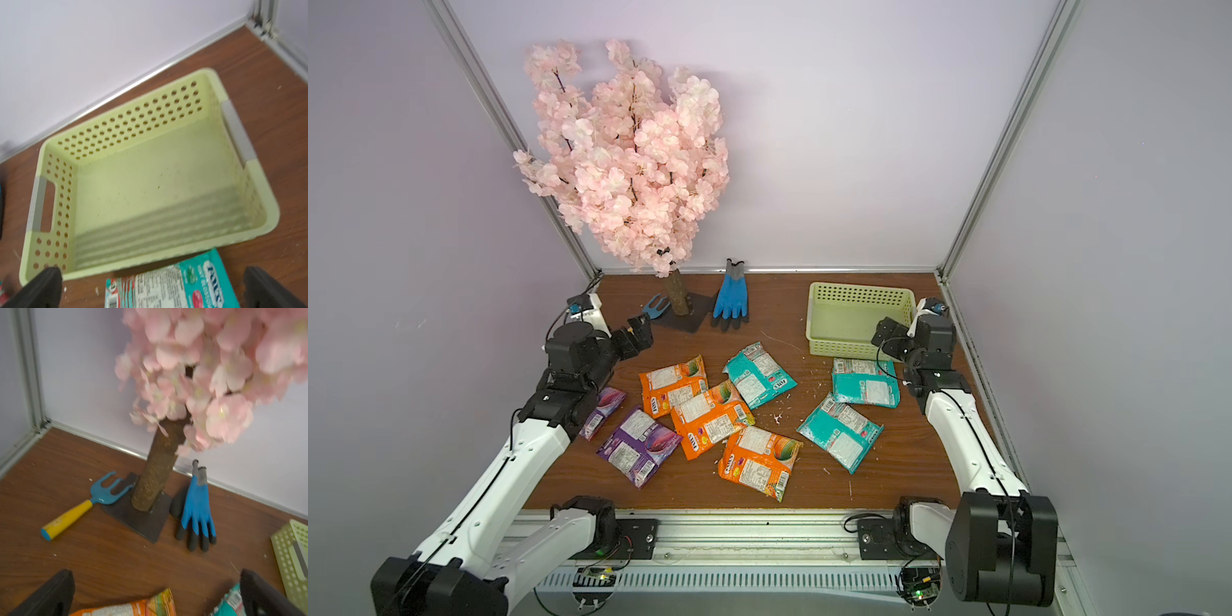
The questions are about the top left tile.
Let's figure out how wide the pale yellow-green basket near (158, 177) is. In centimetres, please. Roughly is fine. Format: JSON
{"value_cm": 31}

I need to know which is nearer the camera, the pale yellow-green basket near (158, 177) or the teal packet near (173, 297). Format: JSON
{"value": "teal packet"}

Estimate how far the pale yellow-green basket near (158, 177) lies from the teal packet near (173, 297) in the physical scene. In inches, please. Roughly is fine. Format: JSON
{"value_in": 6}

